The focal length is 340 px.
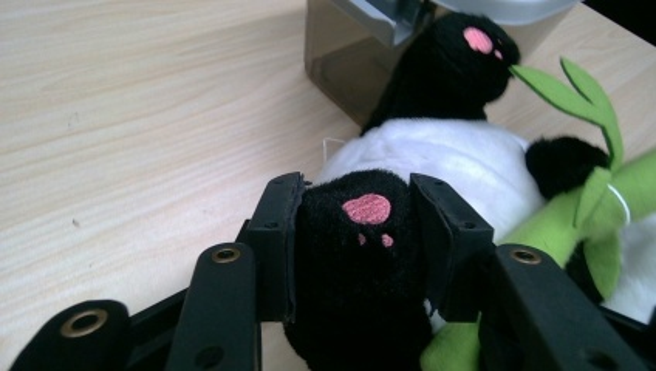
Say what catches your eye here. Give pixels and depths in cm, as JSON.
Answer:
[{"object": "green bamboo sprig", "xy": [594, 192], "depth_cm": 13.8}, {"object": "wooden table", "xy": [140, 116], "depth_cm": 24.2}, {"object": "toy panda", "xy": [432, 152], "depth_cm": 14.8}, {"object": "lidded box", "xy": [348, 53], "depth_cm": 24.0}]

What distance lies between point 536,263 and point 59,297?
0.209 metres

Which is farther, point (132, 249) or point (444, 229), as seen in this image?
point (132, 249)

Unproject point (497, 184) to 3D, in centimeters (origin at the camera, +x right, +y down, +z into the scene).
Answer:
(7.0, 0.0, 13.8)

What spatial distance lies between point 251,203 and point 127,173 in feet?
0.266

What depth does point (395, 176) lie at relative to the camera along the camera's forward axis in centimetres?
10.2

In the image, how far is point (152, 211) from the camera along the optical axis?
0.667ft

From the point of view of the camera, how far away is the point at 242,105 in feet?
0.873

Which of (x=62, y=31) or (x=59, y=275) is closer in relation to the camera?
(x=59, y=275)

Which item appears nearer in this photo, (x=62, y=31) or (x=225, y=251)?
(x=225, y=251)

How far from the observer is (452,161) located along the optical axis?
141 mm

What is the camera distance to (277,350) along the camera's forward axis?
173mm

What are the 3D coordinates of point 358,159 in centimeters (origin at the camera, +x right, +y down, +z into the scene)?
(1.3, -1.2, 15.1)

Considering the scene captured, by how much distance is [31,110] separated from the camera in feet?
0.747

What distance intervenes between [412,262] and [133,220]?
0.578 ft

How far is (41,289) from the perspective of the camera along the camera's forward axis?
0.169 m

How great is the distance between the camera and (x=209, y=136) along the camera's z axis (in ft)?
0.796

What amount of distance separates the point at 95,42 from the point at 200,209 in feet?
0.617
